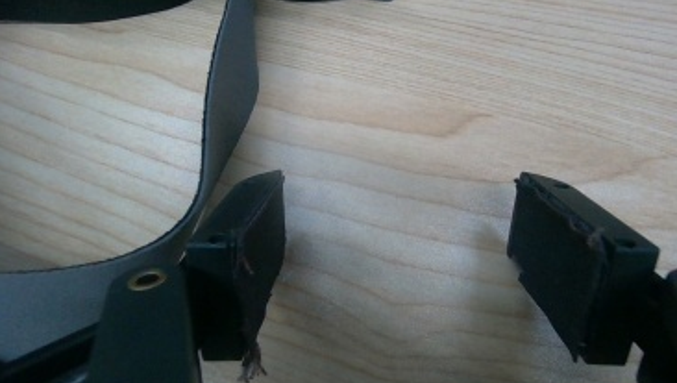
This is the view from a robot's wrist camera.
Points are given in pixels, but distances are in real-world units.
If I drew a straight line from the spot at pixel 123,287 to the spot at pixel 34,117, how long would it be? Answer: about 0.106 metres
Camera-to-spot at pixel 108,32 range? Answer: about 0.153 metres
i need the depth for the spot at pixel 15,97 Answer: about 0.140 metres
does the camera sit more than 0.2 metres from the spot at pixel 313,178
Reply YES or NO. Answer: NO
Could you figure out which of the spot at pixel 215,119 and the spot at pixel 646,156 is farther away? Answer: the spot at pixel 646,156
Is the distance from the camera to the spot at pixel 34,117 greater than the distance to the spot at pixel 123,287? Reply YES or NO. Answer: YES
